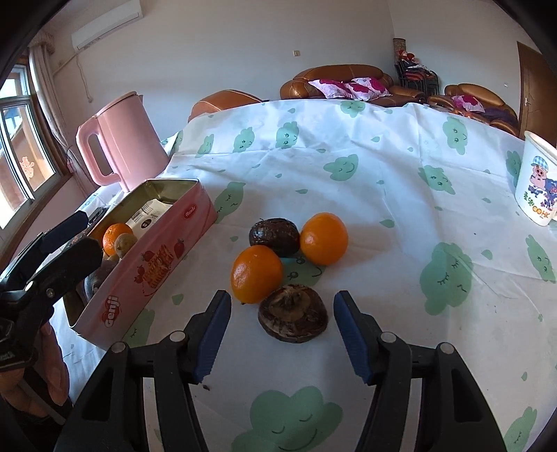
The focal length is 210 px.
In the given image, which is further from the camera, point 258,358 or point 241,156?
point 241,156

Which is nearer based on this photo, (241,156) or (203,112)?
(241,156)

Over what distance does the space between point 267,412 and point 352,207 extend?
0.603 ft

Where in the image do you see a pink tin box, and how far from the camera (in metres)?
[149,274], 0.166 metres

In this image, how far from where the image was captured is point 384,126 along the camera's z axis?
26.1 centimetres

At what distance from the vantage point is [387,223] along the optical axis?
17.3 cm

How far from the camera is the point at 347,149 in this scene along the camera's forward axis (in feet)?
0.922

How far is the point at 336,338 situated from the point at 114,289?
175 millimetres

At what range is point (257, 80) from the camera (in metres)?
2.034

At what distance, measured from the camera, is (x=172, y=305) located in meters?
0.160

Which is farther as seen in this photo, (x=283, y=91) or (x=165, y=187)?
(x=283, y=91)

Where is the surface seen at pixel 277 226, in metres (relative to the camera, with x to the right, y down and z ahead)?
(-0.003, -0.009, 0.149)

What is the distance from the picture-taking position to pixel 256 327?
0.440 feet

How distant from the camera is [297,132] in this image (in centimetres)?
32.7

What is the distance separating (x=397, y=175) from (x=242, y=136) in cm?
29.5

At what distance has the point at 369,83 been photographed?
2.103 metres

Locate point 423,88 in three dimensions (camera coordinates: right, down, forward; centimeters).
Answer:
(235.1, -250.4, 227.5)

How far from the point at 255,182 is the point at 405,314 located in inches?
8.76
